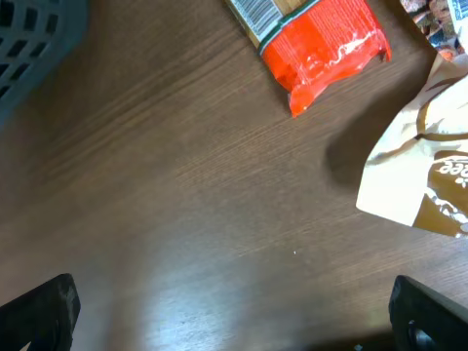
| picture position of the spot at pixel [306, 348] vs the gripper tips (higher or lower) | lower |
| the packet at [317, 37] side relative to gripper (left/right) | right |
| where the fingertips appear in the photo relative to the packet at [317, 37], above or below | below |
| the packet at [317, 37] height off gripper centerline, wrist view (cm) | 6.7 up |
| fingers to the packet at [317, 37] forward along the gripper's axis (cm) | 18.1 |
